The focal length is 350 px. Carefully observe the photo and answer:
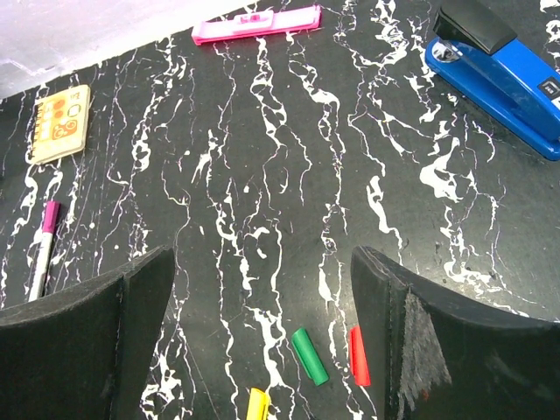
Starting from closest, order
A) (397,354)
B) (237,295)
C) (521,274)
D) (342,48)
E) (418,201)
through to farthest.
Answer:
1. (397,354)
2. (521,274)
3. (418,201)
4. (237,295)
5. (342,48)

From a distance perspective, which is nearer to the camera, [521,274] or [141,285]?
[141,285]

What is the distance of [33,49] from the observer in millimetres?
486

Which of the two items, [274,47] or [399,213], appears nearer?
[399,213]

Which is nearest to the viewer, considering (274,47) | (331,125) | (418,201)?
(418,201)

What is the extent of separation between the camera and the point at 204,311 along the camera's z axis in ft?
1.014

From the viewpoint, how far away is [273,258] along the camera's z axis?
0.306m

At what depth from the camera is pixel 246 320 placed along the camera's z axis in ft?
0.964

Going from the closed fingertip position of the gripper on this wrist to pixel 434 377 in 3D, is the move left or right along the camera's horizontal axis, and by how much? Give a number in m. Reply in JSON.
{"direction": "right", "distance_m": 0.043}

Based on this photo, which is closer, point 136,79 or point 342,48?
point 342,48

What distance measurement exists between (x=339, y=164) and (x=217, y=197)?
0.124 meters

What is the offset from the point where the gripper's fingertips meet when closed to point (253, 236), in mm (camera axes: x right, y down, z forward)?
(-17, 5, 169)

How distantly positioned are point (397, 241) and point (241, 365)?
0.537ft

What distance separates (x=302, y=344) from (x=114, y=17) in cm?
47.1

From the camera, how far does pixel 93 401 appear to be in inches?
3.11

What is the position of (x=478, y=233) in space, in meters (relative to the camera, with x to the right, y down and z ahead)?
(0.151, 0.015, 0.262)

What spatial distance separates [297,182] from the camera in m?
0.324

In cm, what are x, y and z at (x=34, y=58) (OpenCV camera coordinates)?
(-36.1, -22.7, 49.9)

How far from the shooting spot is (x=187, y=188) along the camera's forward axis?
361mm

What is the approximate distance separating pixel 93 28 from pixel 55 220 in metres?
0.269

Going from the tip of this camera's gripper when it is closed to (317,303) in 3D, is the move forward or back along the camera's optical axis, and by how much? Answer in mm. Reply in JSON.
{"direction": "forward", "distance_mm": 132}

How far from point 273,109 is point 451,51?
17.3 cm

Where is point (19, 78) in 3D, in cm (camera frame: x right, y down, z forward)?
(-39.7, -20.5, 51.8)

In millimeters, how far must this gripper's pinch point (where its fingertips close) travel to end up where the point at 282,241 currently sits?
160

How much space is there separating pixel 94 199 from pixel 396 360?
0.395 meters

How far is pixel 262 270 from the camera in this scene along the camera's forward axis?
1.001 feet

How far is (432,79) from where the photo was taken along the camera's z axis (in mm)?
317
